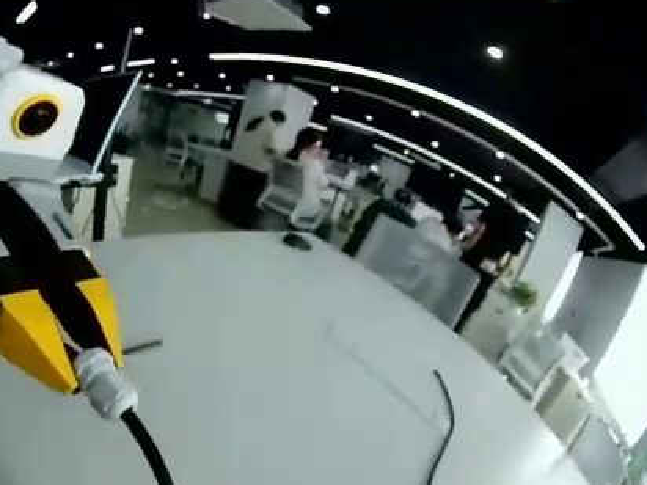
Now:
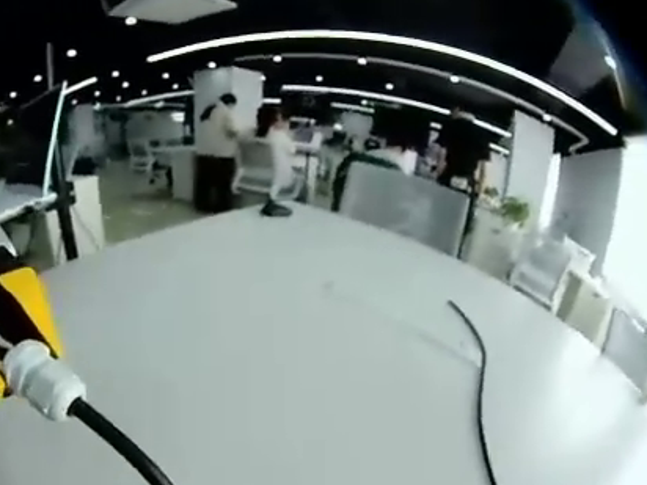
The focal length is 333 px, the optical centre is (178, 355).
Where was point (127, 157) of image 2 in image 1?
[164, 145]
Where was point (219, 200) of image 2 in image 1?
[241, 211]
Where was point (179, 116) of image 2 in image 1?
[223, 118]
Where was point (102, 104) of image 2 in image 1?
[153, 86]
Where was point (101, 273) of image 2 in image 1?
[129, 263]
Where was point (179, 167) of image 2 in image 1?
[211, 168]
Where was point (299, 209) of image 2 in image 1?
[318, 246]
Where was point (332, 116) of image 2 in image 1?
[370, 157]
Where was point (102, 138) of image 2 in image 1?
[144, 120]
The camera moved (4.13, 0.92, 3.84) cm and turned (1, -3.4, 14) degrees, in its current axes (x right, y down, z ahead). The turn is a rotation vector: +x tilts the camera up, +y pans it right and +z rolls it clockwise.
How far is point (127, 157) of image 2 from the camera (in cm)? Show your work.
Same point in image 1: (164, 145)
Lens distortion: too large to triangulate
Estimated depth ≈ 457.1 cm
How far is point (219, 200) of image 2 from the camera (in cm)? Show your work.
Same point in image 1: (241, 211)
Lens distortion: too large to triangulate
Estimated depth ≈ 319.7 cm
